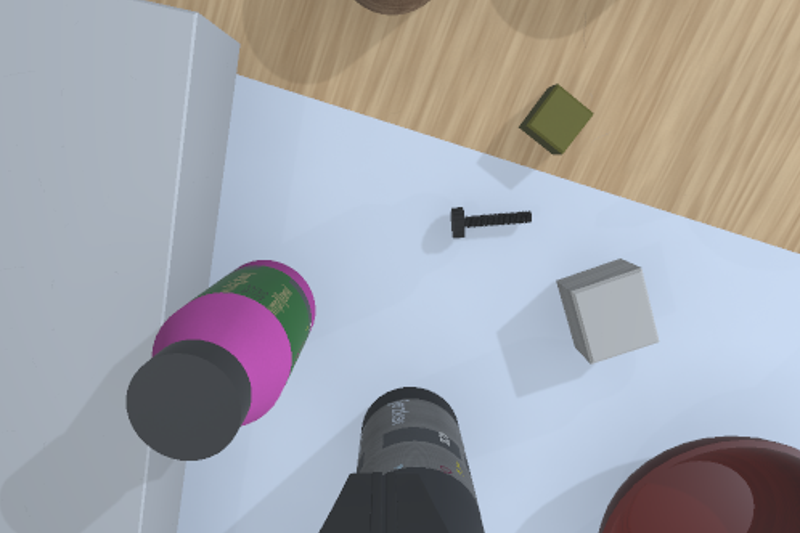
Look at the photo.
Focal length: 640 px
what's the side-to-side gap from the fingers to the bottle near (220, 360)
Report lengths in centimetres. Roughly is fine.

left by 4 centimetres

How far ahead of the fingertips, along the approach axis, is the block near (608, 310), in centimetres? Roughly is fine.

12 centimetres

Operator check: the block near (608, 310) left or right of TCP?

right

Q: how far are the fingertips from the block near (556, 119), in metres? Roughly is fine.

0.16 metres

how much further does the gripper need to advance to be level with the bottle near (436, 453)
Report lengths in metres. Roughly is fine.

0.08 metres

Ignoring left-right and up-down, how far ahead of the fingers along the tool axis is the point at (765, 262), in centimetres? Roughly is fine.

14 centimetres

